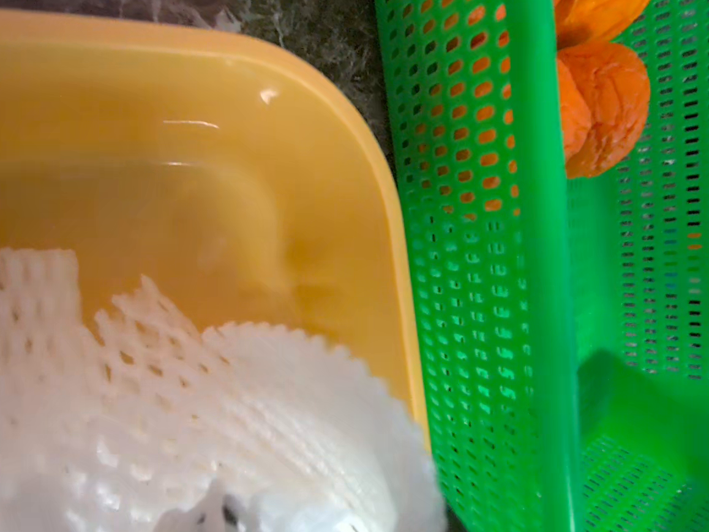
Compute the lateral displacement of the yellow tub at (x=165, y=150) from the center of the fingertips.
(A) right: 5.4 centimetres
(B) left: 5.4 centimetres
B

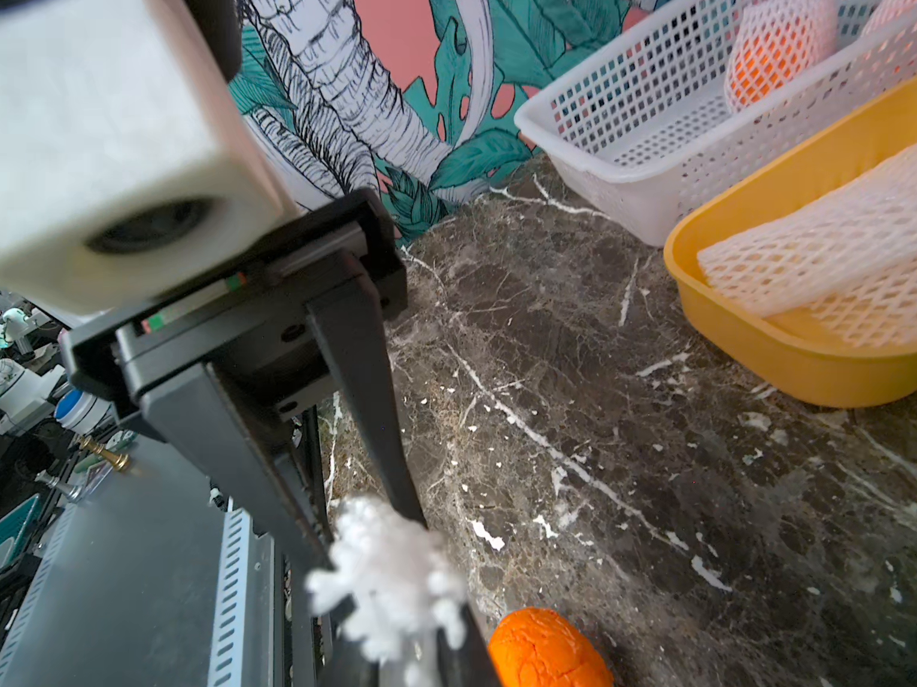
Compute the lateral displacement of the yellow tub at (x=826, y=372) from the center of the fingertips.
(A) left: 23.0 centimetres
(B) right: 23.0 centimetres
B

